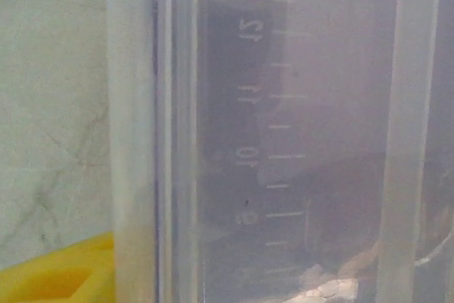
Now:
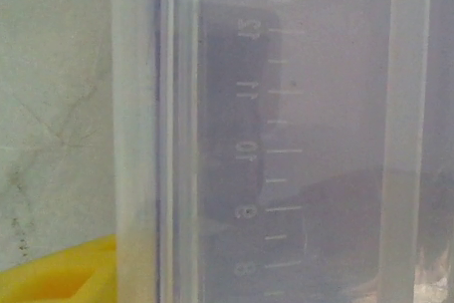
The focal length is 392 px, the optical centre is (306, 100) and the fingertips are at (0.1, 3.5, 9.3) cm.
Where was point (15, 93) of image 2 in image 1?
[33, 118]
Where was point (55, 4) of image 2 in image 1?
[63, 30]
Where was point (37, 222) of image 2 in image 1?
[63, 237]
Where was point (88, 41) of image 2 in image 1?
[98, 64]
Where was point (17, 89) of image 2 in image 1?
[35, 114]
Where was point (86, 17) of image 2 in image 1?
[94, 40]
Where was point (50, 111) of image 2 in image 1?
[67, 133]
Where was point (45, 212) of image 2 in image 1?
[70, 228]
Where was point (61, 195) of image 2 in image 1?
[83, 212]
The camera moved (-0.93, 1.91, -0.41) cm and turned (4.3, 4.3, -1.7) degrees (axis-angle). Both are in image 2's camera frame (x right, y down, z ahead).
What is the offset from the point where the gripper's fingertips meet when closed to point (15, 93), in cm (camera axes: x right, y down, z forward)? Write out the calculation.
Match in image 1: (33, 118)
Lens distortion: small
Corrected for the turn = (33, 118) rotated by (-4.3, -4.3, 1.7) degrees = (-16, 140)
Shift in y = 140 - 93 = 47 px
Pixels from centre = 140 - 100 = 40 px
Depth = (focal length * move down - pixels from centre * move ahead) / shift = (392 * 1.91 - 40 * (-0.41)) / 47 = (748.72 - (-16.4)) / 47 = 765.12 / 47 = 16.3 cm
Right of the camera ~ -12.3 cm
Down from the camera ~ -0.3 cm
From the fingertips = (right, down, depth) - fingertips = (-12.3, -0.3, 16.3) - (0.1, 3.5, 9.3) = (-12.4, -3.8, 7.0) cm
Would closing now pinch that exact spot? no
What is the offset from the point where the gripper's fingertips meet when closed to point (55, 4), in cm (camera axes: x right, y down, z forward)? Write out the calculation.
Match in image 1: (63, 30)
Lens distortion: small
Corrected for the turn = (63, 30) rotated by (-4.3, -4.3, 1.7) degrees = (25, 49)
Shift in y = 49 - 4 = 45 px
Pixels from centre = 49 - 100 = -51 px
Depth = (focal length * move down - pixels from centre * move ahead) / shift = (392 * 1.91 - (-51) * (-0.41)) / 45 = (748.72 - 20.91) / 45 = 727.81 / 45 = 16.2 cm
Right of the camera = (x - centre x) * depth / focal length = (55 - 306) * 16.2 / 392 = -10.4 cm
Down from the camera = (y - centre y) * depth / focal length = (4 - 100) * 16.2 / 392 = -4.0 cm
From the fingertips = (right, down, depth) - fingertips = (-10.4, -4.0, 16.2) - (0.1, 3.5, 9.3) = (-10.5, -7.5, 6.9) cm
Would closing now pinch that exact spot? no
